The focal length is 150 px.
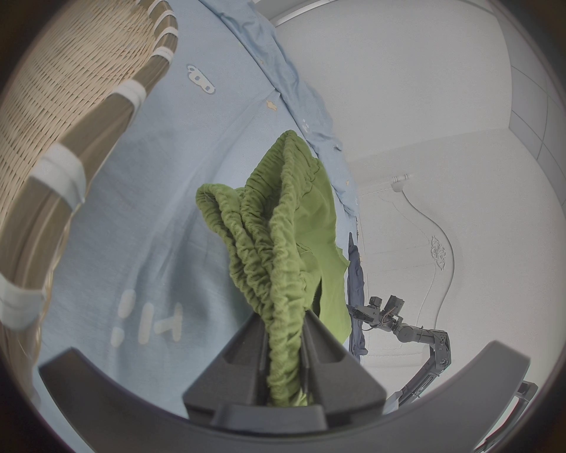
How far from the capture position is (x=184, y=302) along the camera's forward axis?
0.092 m

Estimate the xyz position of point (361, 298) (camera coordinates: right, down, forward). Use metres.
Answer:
(0.486, 0.442, 0.822)

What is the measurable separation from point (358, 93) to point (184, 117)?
1584mm

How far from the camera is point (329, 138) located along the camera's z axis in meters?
0.540

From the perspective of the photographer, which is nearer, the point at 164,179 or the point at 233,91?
the point at 164,179

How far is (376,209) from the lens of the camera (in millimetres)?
1123

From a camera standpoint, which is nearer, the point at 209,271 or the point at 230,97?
the point at 209,271

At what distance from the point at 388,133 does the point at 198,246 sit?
75.01 inches

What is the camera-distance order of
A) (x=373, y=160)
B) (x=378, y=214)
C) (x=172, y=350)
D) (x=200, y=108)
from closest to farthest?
1. (x=172, y=350)
2. (x=200, y=108)
3. (x=378, y=214)
4. (x=373, y=160)

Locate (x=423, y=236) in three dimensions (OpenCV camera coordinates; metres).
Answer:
(0.961, 0.065, 0.815)

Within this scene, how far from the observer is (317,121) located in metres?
0.464

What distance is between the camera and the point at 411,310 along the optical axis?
2.185 feet

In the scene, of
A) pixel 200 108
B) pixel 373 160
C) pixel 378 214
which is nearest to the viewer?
pixel 200 108

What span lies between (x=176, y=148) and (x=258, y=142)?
0.465 feet

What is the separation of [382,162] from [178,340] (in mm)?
1868

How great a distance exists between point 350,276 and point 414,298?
56.0 cm

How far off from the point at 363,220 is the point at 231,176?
1.216m

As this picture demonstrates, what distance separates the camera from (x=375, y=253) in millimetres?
976

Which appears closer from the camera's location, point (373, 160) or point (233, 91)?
point (233, 91)

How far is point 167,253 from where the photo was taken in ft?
0.294

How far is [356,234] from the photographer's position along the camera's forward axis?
102.7cm

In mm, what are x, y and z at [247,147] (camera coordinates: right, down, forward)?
(-48, -109, 192)

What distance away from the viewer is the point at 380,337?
0.695 meters
